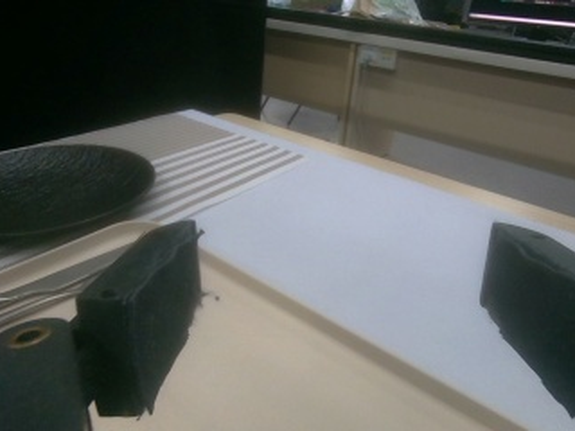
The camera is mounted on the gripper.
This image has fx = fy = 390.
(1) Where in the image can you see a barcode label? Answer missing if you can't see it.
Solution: missing
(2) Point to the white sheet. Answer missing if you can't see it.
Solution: (392,243)
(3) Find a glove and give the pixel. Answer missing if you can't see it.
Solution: missing
